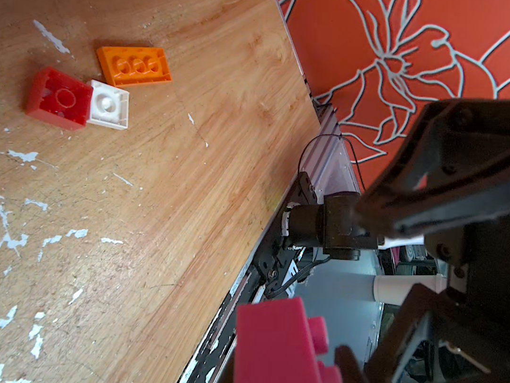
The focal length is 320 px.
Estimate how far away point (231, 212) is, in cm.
40.7
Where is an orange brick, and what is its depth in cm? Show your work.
Location: (130, 65)
Edge pixels: (101, 67), (168, 67)
Span in the image = 168 - 101 = 67 px
Physical span ≈ 6.5 cm
Depth = focal length * physical span / span in the image = 320 * 6.5 / 67 = 31.0 cm
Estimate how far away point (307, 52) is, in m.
0.653
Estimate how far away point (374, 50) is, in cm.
60.5
